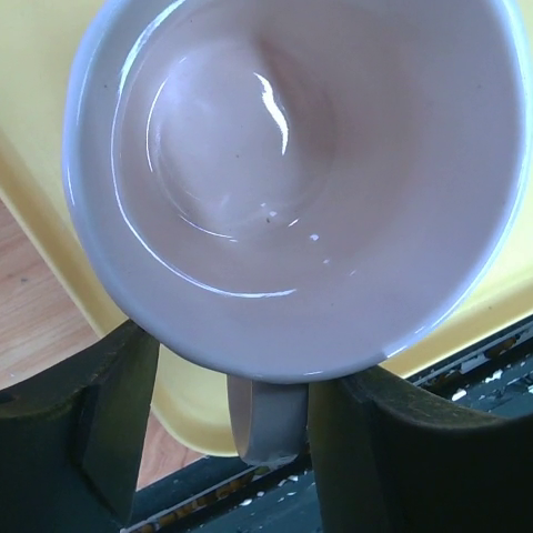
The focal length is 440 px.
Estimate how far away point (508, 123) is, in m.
0.084
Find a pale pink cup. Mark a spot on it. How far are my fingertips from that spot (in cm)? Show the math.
Where the fingertips would meet: pixel (226, 324), depth ≈ 14.9 cm
Pale pink cup: pixel (294, 172), depth ≈ 14.0 cm
Ahead = object depth - fingertip depth = 14.0 - 14.9 = -0.9 cm
Right of the fingertips ≈ 2.2 cm
Down from the fingertips ≈ -5.0 cm
Straight-line distance = sqrt(ahead^2 + right^2 + down^2) = sqrt((-0.9)^2 + 2.2^2 + (-5.0)^2) = 5.5 cm
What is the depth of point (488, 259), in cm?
8.7
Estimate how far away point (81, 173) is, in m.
0.076
